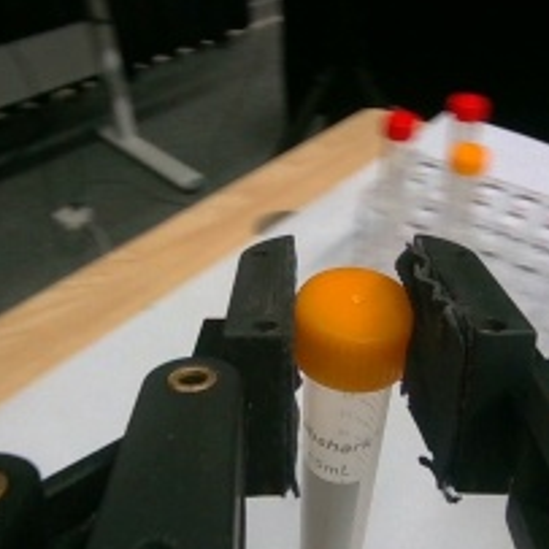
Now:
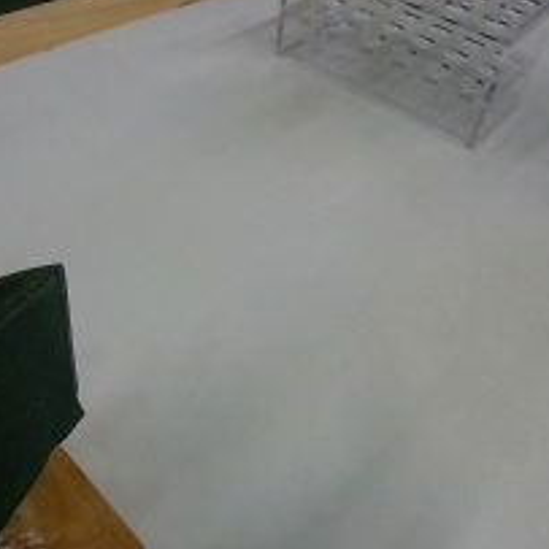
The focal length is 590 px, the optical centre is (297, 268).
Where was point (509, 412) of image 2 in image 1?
out of view
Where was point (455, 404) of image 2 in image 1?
out of view
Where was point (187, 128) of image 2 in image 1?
hidden
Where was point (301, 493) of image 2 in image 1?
out of view
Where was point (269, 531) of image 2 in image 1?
out of view
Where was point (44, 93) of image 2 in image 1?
[152, 361]
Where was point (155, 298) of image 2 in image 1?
out of view
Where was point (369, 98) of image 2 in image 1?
hidden
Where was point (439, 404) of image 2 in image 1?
out of view
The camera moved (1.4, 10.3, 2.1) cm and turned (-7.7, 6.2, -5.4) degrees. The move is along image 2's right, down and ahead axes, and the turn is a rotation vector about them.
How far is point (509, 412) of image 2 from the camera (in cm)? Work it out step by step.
Match in image 1: out of view, so can't triangulate
Depth by eye ≈ 24.0 cm
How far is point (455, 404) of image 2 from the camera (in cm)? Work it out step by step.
Match in image 1: out of view, so can't triangulate
Depth by eye ≈ 24.0 cm
